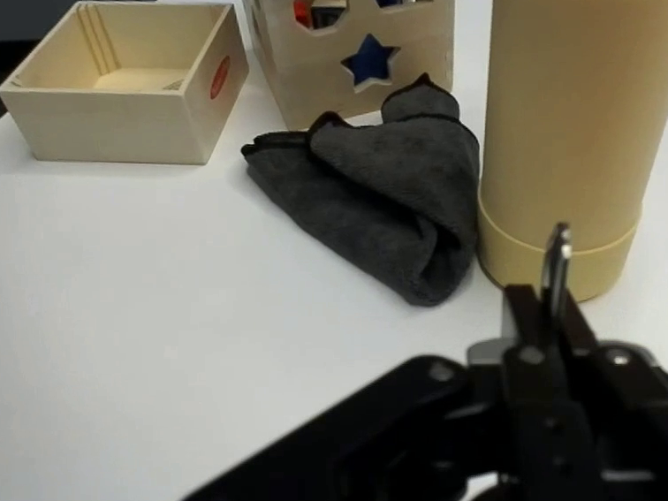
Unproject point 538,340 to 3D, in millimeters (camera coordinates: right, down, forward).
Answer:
(43, 19, 132)

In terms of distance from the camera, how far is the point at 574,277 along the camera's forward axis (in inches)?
13.79

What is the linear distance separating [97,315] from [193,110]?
15.6cm

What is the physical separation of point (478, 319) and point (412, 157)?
0.114 meters

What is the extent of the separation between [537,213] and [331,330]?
0.444ft

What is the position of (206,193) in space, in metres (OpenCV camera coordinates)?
(-0.088, -0.040, 0.472)

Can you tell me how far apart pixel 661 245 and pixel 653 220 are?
0.074ft

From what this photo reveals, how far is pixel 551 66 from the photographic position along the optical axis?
267 millimetres

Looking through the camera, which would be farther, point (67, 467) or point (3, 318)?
point (3, 318)

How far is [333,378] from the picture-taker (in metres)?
0.355

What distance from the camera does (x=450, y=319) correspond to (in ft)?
1.222

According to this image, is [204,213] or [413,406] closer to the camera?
[413,406]

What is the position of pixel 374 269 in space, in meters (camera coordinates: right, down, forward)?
(0.025, 0.011, 0.395)

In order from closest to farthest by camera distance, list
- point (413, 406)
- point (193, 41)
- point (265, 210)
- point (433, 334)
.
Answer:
point (413, 406)
point (433, 334)
point (265, 210)
point (193, 41)

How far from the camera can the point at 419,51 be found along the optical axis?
49.6cm

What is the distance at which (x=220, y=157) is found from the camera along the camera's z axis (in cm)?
49.9

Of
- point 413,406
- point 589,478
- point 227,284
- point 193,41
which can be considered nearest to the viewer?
point 589,478

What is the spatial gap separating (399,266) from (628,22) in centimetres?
18.2

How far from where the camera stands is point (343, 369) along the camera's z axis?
35.8 cm

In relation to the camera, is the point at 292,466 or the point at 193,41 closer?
the point at 292,466

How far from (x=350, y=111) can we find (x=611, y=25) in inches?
11.35

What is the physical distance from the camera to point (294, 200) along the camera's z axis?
438 millimetres

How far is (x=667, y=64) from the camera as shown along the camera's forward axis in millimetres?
262
